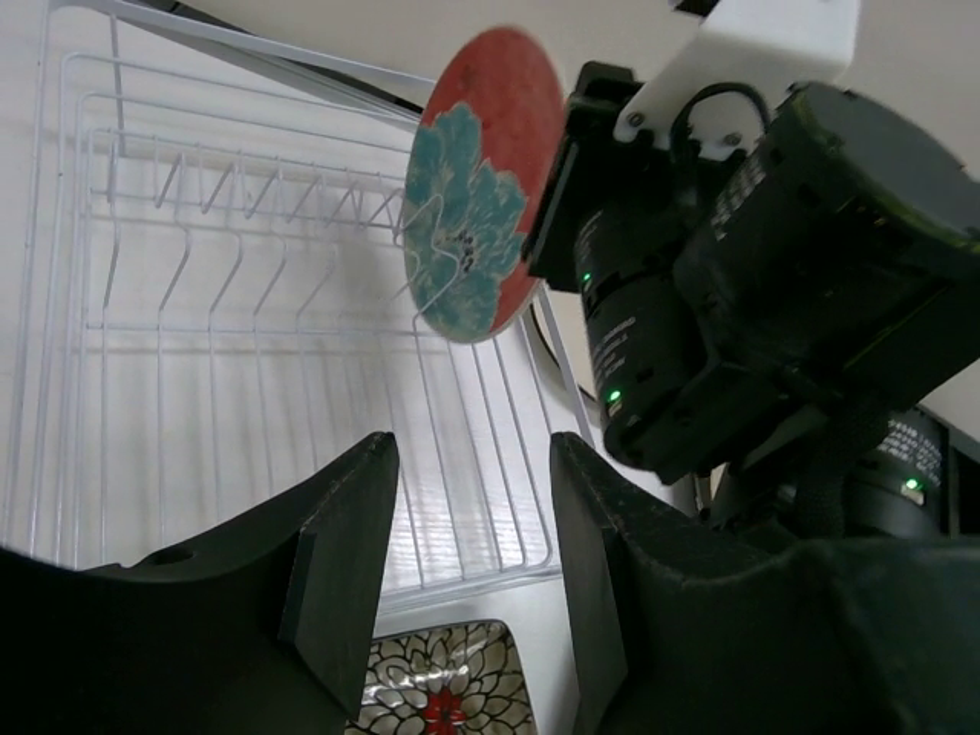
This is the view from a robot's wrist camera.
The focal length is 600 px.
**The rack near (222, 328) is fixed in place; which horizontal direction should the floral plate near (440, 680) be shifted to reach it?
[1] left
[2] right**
[1]

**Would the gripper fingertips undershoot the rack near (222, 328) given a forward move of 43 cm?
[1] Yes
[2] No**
[2]

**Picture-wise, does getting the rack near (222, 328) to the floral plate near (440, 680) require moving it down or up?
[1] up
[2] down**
[2]

